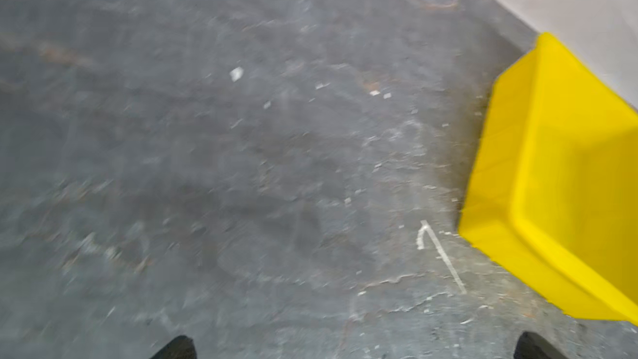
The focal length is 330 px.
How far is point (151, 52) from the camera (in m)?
0.24
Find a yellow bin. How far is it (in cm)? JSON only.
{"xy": [559, 203], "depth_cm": 38.9}
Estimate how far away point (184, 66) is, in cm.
25.1
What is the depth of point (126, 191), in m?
0.21
